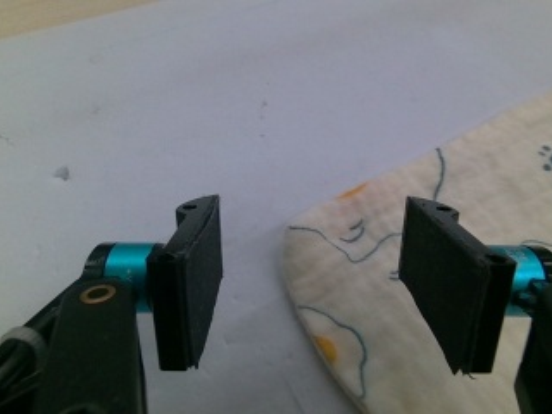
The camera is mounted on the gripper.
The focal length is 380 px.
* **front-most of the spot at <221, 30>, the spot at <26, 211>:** the spot at <26, 211>
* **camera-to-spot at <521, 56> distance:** 7.3 inches
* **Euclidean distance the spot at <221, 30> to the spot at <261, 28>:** 0.8 inches
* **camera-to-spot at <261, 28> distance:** 7.5 inches
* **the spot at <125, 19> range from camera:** 7.5 inches
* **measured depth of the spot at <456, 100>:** 6.6 inches
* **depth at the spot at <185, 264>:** 2.7 inches
